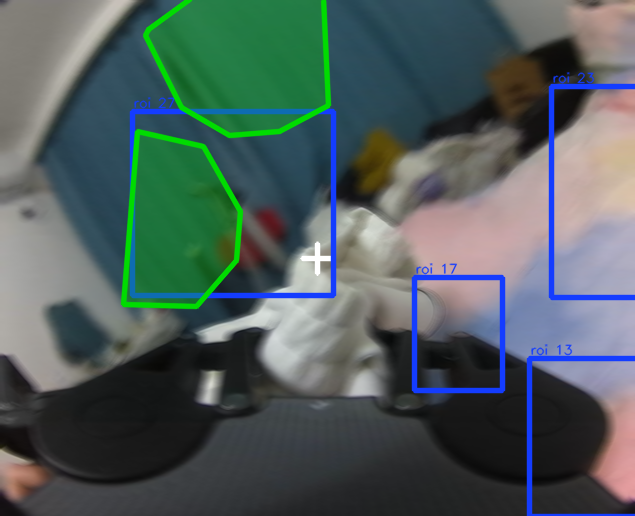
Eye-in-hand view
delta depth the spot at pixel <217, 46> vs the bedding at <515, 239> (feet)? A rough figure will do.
3
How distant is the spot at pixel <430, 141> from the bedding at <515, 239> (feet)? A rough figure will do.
3
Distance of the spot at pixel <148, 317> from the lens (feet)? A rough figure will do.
6
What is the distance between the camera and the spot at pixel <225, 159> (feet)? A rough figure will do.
5
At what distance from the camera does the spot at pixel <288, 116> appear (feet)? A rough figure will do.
5
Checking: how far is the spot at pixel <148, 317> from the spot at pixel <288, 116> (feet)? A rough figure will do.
5
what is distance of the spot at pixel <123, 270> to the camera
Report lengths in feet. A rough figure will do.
6
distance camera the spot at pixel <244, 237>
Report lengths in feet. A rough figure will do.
5
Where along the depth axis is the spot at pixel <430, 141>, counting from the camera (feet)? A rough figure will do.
4
